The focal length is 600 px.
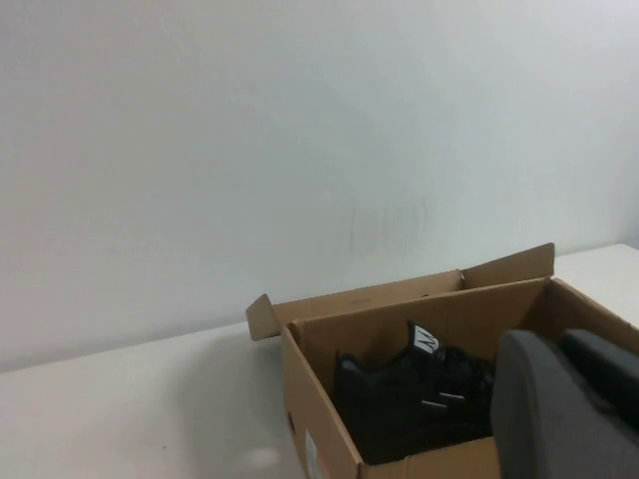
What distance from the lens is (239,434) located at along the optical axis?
0.647 metres

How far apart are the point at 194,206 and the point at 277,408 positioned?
27.5 cm

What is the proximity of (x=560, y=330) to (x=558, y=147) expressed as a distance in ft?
1.280

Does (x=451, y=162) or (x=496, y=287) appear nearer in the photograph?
(x=496, y=287)

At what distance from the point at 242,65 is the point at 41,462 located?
1.587 feet

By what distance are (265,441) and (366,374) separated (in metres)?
0.143

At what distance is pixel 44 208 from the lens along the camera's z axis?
0.707 m

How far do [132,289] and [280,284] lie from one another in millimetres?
203

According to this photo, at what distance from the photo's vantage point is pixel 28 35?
2.065ft

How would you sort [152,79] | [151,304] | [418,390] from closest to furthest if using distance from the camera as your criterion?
[418,390] → [152,79] → [151,304]

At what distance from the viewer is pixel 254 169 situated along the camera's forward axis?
0.780 m

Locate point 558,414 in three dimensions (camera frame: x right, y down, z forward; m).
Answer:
(0.033, 0.022, 0.083)

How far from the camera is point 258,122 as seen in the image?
75.5 centimetres

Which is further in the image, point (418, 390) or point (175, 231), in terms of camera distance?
point (175, 231)

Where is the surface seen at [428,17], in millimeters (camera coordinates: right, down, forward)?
(143, -299, 773)

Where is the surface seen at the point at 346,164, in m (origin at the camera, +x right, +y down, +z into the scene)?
(0.042, -0.121, 0.825)

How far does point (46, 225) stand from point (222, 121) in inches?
9.44

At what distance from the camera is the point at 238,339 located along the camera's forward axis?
823 millimetres

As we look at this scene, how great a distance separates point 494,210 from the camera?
0.953m

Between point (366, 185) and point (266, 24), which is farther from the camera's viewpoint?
point (366, 185)

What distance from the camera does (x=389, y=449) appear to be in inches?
22.59

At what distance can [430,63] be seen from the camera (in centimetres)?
80.3

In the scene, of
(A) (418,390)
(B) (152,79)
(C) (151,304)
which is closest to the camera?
(A) (418,390)
